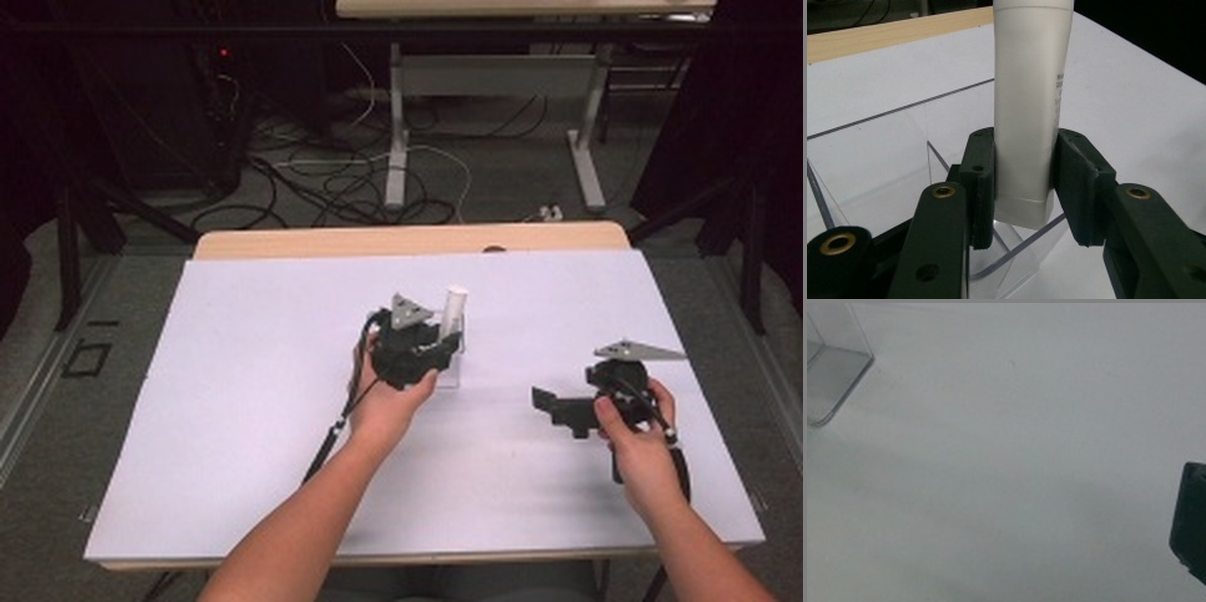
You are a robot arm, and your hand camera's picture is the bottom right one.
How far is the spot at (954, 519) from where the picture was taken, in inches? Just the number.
6.5
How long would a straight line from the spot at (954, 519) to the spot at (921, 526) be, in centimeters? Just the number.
1.4
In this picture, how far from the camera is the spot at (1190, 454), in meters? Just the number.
0.173
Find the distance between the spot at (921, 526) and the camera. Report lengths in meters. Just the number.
0.165
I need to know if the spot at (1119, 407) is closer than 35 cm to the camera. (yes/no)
yes
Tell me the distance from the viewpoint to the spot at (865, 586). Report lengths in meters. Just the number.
0.152
